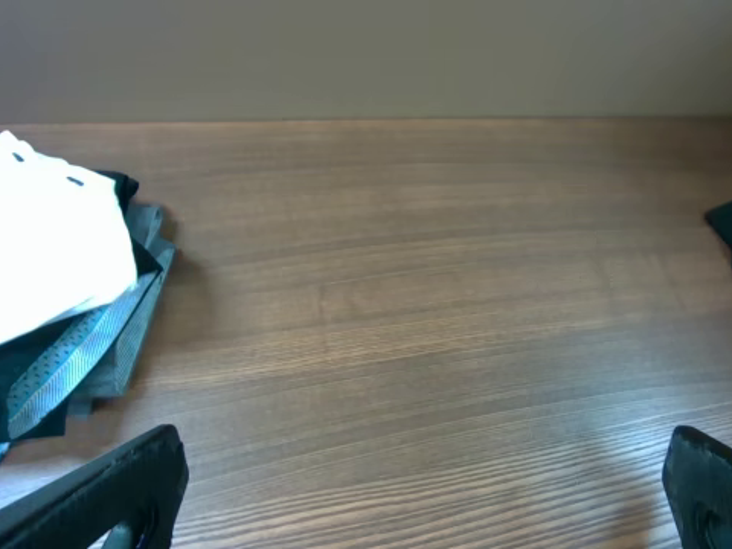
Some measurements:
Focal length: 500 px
Estimate how far the white cloth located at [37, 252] sits to the left or right of the gripper tips. Answer in centimeters.
Answer: 30.7 cm to the left
Measured only along the gripper's pointing direction, how far away from the fingertips is the white cloth, in centimeters?
Answer: approximately 28.1 cm
